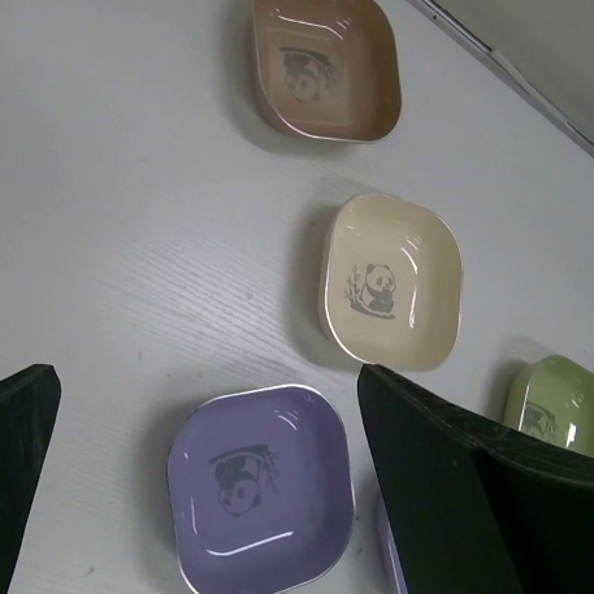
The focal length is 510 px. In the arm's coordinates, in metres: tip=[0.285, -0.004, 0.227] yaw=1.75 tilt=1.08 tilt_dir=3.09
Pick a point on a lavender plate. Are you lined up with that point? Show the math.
Lavender plate: at (258, 464)
Where the gripper would land if it went straight down: (91, 385)
Gap right in the picture ≈ 0.127 m
Gap up in the picture ≈ -0.060 m
Picture right, in the arm's axes = (cos(yaw), sin(yaw)) = (cos(1.75), sin(1.75)) = (-0.178, 0.984)
Picture up, in the arm's axes = (-sin(yaw), cos(yaw)) = (-0.984, -0.178)
Move = gap right × picture right + gap up × picture up = 0.127 × (-0.178, 0.984) + (-0.060) × (-0.984, -0.178) = (0.036, 0.136) m
Goal = tip + move = (0.285, -0.004) + (0.036, 0.136) = (0.321, 0.132) m
Distance to move = √(0.036² + 0.136²) = 0.141 m
Lined up (within 0.02 m)? 0.141 ≥ 0.02, so no
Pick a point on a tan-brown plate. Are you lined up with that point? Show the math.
Tan-brown plate: at (328, 65)
Where the gripper would land if it went straight down: (91, 385)
Gap right in the picture ≈ 0.196 m
Gap up in the picture ≈ 0.284 m
Picture right, in the arm's axes = (cos(yaw), sin(yaw)) = (cos(1.75), sin(1.75)) = (-0.178, 0.984)
Picture up, in the arm's axes = (-sin(yaw), cos(yaw)) = (-0.984, -0.178)
Move = gap right × picture right + gap up × picture up = 0.196 × (-0.178, 0.984) + 0.284 × (-0.984, -0.178) = (-0.314, 0.142) m
Goal = tip + move = (0.285, -0.004) + (-0.314, 0.142) = (-0.029, 0.138) m
Distance to move = √((-0.314)² + 0.142²) = 0.345 m
Lined up (within 0.02 m)? 0.345 ≥ 0.02, so no
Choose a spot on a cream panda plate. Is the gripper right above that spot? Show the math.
Cream panda plate: at (391, 293)
Where the gripper would land if it went straight down: (91, 385)
Gap right in the picture ≈ 0.263 m
Gap up in the picture ≈ 0.083 m
Picture right, in the arm's axes = (cos(yaw), sin(yaw)) = (cos(1.75), sin(1.75)) = (-0.178, 0.984)
Picture up, in the arm's axes = (-sin(yaw), cos(yaw)) = (-0.984, -0.178)
Move = gap right × picture right + gap up × picture up = 0.263 × (-0.178, 0.984) + 0.083 × (-0.984, -0.178) = (-0.128, 0.244) m
Goal = tip + move = (0.285, -0.004) + (-0.128, 0.244) = (0.157, 0.240) m
Distance to move = √((-0.128)² + 0.244²) = 0.276 m
Lined up (within 0.02 m)? 0.276 ≥ 0.02, so no
